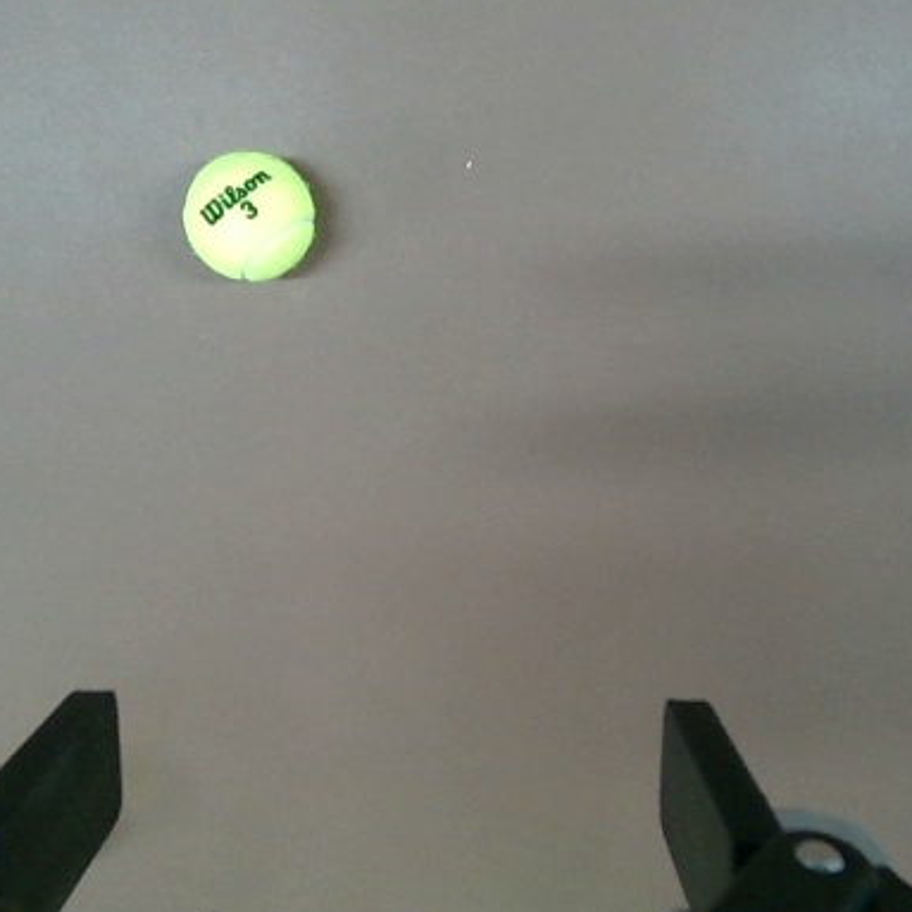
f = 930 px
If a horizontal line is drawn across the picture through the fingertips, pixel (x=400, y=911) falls below it.
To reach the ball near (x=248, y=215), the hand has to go left.
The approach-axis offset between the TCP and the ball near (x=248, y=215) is 0.32 meters.
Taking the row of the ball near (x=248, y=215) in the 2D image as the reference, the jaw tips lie below it.
